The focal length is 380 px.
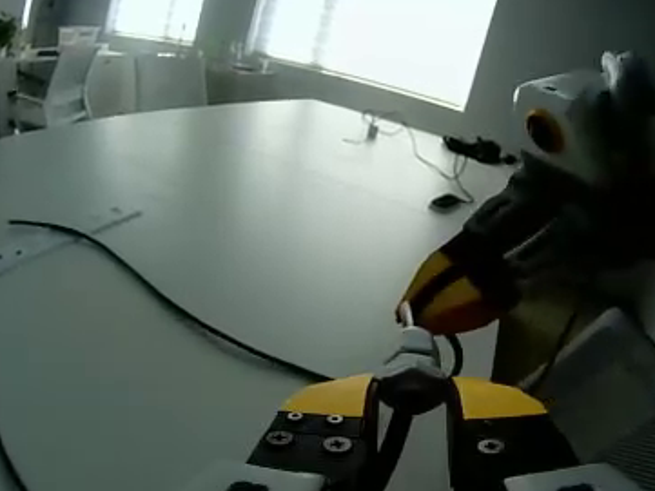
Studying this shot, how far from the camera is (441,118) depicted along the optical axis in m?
2.26

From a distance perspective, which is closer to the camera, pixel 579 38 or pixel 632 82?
pixel 632 82

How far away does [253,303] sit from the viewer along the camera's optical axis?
0.47 metres

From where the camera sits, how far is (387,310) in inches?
20.08

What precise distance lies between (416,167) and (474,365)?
910 mm

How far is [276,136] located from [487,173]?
32.58 inches

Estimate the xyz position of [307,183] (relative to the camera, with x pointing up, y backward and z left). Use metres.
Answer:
(0.141, -0.879, 0.048)

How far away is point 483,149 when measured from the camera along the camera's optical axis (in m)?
1.65

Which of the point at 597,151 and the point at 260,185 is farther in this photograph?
the point at 260,185

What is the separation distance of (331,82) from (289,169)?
186.5 cm

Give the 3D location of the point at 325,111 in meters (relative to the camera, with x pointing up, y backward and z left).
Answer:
(0.682, -1.887, 0.025)

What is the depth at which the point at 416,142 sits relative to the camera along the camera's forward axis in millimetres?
1649

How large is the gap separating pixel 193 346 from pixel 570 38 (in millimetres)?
2390

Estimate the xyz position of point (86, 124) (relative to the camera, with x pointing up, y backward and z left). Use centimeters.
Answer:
(33.3, -96.5, 76.0)

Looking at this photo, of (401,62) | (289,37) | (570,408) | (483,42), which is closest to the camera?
(570,408)

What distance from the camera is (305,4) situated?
8.254 ft

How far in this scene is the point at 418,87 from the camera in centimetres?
234.1

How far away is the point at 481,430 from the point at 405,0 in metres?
2.71

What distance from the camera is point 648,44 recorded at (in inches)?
55.50

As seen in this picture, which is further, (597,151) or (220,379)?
(220,379)

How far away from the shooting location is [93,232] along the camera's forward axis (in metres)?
0.52

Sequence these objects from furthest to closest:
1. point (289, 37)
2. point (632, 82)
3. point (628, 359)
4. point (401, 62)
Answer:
point (289, 37) → point (401, 62) → point (628, 359) → point (632, 82)

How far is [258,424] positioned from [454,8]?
8.316ft
